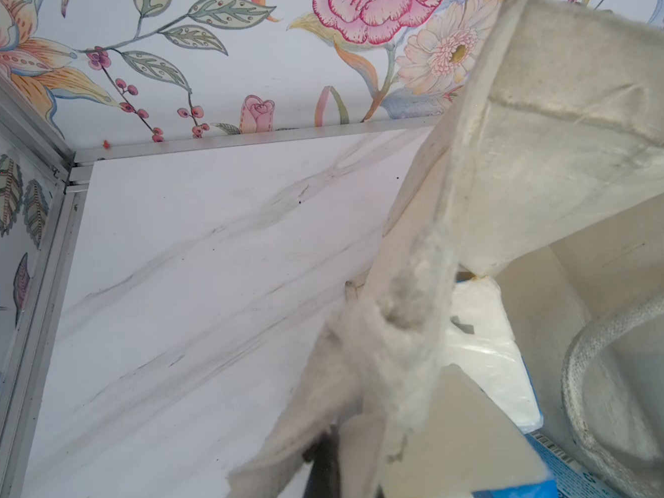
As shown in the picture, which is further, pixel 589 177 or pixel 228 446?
pixel 228 446

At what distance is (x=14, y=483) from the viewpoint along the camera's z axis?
0.300 meters

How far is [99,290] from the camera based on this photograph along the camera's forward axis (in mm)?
373

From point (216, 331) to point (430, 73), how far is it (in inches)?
16.10

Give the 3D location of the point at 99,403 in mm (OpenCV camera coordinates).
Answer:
(-218, 137, 322)

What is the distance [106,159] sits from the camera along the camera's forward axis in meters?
0.456

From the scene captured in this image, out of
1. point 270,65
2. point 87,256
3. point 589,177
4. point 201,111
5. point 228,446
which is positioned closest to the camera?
point 589,177

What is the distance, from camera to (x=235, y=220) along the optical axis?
0.411 meters

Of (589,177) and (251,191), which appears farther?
(251,191)

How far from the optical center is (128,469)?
0.297 meters

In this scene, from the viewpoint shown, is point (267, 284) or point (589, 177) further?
point (267, 284)

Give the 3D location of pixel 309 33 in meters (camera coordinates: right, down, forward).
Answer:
(-0.025, -0.235, 0.400)

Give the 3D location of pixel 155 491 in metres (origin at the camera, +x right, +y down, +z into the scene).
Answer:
(-0.150, 0.195, 0.289)

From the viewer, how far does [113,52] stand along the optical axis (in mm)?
389

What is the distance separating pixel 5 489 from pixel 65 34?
1.385 ft

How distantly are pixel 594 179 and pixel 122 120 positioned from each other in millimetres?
520

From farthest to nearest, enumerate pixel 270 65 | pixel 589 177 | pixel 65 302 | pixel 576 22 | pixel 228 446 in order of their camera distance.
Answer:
pixel 270 65 → pixel 65 302 → pixel 228 446 → pixel 589 177 → pixel 576 22

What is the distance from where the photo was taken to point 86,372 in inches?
13.17

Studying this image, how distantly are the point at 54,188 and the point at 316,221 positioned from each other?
0.373m

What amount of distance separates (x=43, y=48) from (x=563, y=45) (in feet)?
1.610

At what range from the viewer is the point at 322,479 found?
0.073m

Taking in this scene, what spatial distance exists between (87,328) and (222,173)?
0.722 ft

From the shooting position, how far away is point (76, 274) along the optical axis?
38.2cm
